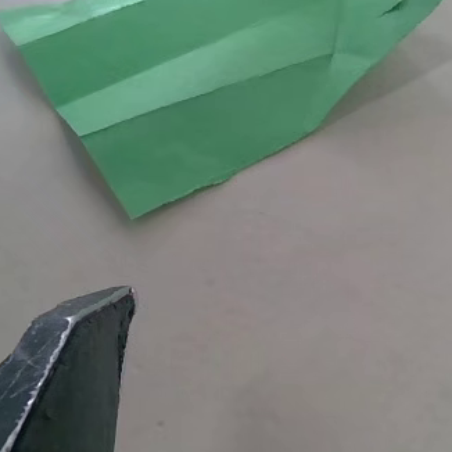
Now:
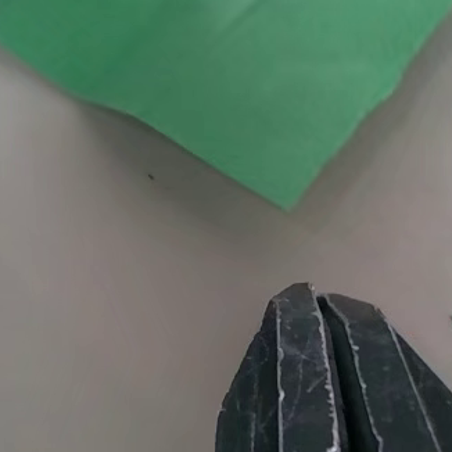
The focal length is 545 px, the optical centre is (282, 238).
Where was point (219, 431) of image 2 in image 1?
on the gripper
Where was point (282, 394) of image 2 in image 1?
on the gripper
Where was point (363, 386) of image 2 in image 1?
on the gripper
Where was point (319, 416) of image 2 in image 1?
on the gripper
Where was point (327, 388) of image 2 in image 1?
on the gripper
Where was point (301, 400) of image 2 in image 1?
on the gripper
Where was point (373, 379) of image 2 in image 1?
on the gripper
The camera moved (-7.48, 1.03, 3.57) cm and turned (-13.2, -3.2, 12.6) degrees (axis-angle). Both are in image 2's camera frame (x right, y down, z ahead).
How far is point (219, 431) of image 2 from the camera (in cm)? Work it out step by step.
Match in image 1: it moves with the camera, so can't triangulate
Depth ≈ 6.5 cm
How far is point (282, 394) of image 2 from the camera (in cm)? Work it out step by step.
Match in image 1: it moves with the camera, so can't triangulate
Depth ≈ 6.5 cm
